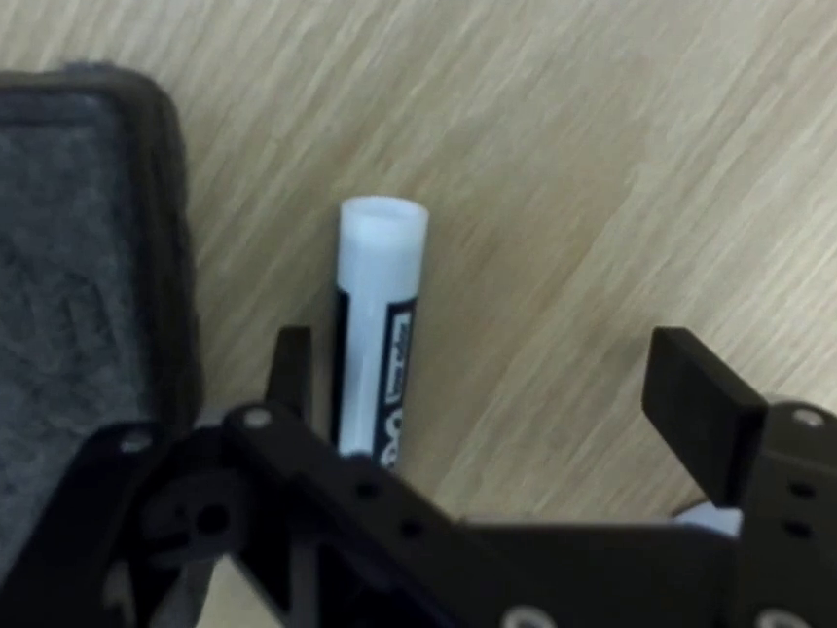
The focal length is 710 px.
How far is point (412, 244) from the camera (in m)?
0.15
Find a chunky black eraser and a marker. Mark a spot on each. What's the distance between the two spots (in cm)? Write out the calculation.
Chunky black eraser: pixel (18, 317), depth ~ 13.0 cm
Marker: pixel (382, 317), depth ~ 14.9 cm
Offset in the image plane ~ 6.7 cm
Depth offset = 14.9 - 13.0 = 1.9 cm
Distance = sqrt(offset in the image plane**2 + depth offset**2) = sqrt(6.7**2 + 1.9**2) = 7.0 cm
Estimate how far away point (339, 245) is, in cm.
15.2
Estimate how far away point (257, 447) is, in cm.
11.0
